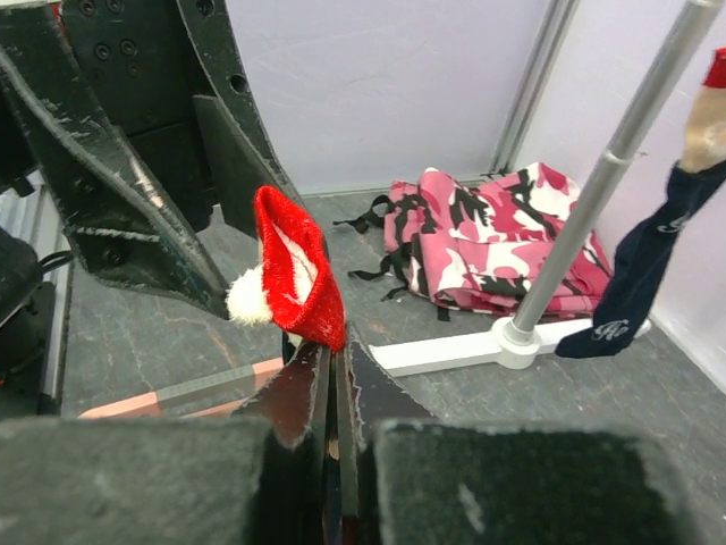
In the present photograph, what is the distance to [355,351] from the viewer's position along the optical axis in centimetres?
11.4

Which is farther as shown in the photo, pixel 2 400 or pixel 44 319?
pixel 44 319

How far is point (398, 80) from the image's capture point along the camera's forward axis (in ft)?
2.50

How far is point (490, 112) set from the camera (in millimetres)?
860

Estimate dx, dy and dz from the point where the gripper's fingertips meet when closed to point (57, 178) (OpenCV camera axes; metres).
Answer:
(-0.099, -0.050, 0.018)

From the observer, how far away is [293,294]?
0.418ft

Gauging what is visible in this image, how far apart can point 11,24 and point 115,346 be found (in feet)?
1.38

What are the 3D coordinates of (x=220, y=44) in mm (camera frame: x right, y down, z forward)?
(-56, -89, 189)

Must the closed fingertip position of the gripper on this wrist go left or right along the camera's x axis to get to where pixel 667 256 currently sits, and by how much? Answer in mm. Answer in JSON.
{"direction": "right", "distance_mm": 206}

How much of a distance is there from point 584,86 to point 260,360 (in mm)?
627

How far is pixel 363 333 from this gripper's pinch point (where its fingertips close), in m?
0.42

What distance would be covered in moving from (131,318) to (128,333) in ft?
0.07

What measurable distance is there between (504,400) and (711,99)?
1.194 ft

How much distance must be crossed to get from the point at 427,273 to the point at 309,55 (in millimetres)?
352

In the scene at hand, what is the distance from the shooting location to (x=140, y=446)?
0.03 meters

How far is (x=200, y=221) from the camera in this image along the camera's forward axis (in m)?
0.23

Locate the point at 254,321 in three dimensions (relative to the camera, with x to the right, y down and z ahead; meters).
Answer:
(-0.029, 0.013, 0.128)

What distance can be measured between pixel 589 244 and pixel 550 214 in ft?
0.23

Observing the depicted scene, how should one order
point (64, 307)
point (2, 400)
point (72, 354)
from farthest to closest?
point (64, 307) → point (72, 354) → point (2, 400)

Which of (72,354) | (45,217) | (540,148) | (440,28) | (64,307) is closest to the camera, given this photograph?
(72,354)

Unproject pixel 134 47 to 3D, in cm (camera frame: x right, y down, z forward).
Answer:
(-8.5, -8.4, 17.8)

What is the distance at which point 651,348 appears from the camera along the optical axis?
0.62m

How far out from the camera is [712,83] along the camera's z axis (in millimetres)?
237

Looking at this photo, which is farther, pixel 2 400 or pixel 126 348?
pixel 126 348

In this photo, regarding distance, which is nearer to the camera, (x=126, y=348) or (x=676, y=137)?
(x=126, y=348)

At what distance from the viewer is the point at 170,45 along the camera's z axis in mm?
186

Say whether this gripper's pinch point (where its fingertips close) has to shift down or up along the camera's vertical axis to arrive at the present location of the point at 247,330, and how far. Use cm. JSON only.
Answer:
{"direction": "down", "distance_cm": 4.9}
